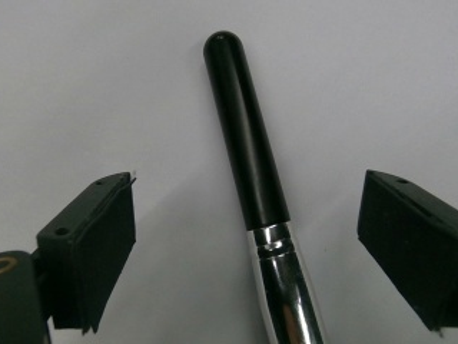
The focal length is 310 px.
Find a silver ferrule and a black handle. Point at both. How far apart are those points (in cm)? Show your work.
Silver ferrule: pixel (286, 297), depth ≈ 10.3 cm
Black handle: pixel (249, 151), depth ≈ 11.4 cm
Difference in the image plane ≈ 5.1 cm
Depth difference = 11.4 − 10.3 = 1.1 cm
Straight-line distance = √(difference in the image plane² + depth difference²) = √(5.1² + 1.1²) = 5.2 cm
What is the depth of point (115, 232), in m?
0.08
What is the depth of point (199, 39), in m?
0.14
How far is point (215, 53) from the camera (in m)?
0.11
